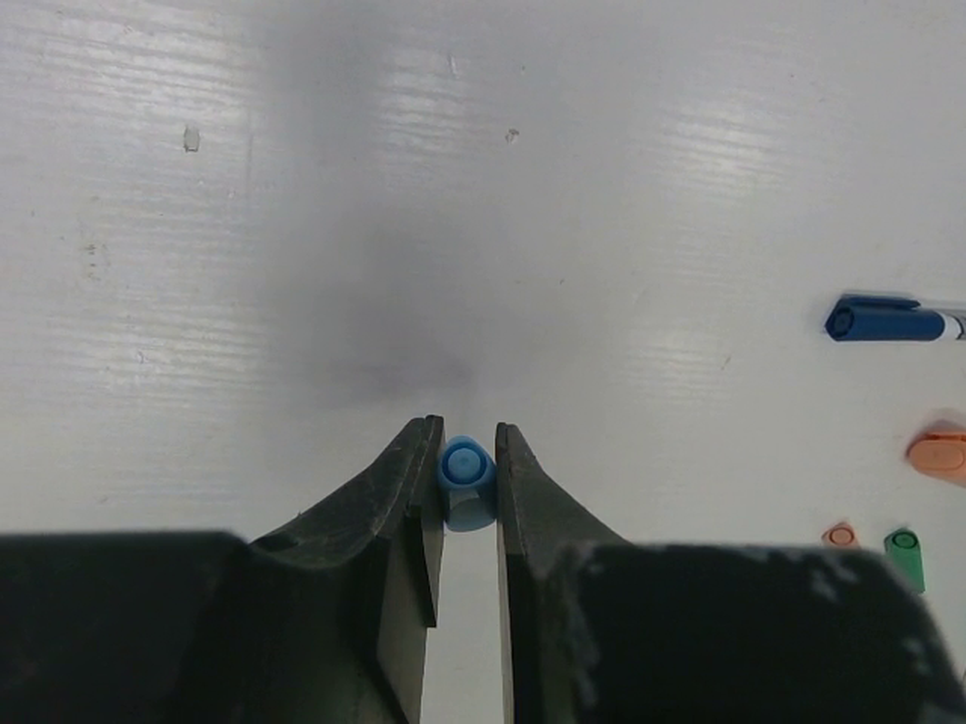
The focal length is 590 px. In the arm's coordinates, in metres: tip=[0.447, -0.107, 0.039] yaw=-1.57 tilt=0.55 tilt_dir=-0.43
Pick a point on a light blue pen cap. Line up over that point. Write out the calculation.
Light blue pen cap: pixel (468, 471)
Where the gripper would land: (452, 388)
Gap right in the image ≈ -0.006 m, after correcting for the viewing angle (in raw pixels, the point is right of the landing spot)
Gap up in the image ≈ 0.005 m, after correcting for the viewing angle (in raw pixels, the point is below the landing spot)
Image right, in the arm's axes = (cos(yaw), sin(yaw)) = (cos(-1.57), sin(-1.57)) = (0.001, -1.000)
Image up, in the arm's axes = (-sin(yaw), cos(yaw)) = (1.000, 0.001)
Move = gap right × image right + gap up × image up = -0.006 × (0.001, -1.000) + 0.005 × (1.000, 0.001) = (0.005, 0.006) m
New position = tip + move = (0.447, -0.107) + (0.005, 0.006) = (0.452, -0.101) m
Distance to move = √(0.005² + 0.006²) = 0.008 m
Lined up before moving (within 0.02 m)? 0.008 < 0.02, so yes
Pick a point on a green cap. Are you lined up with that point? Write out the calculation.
Green cap: pixel (903, 551)
Where the gripper would land: (452, 388)
Gap right in the image ≈ 0.195 m
Gap up in the image ≈ -0.097 m
Image right, in the arm's axes = (cos(yaw), sin(yaw)) = (cos(-1.57), sin(-1.57)) = (0.001, -1.000)
Image up, in the arm's axes = (-sin(yaw), cos(yaw)) = (1.000, 0.001)
Move = gap right × image right + gap up × image up = 0.195 × (0.001, -1.000) + (-0.097) × (1.000, 0.001) = (-0.097, -0.195) m
New position = tip + move = (0.447, -0.107) + (-0.097, -0.195) = (0.350, -0.302) m
Distance to move = √((-0.097)² + (-0.195)²) = 0.218 m
Lined up (within 0.02 m)? 0.218 ≥ 0.02, so no
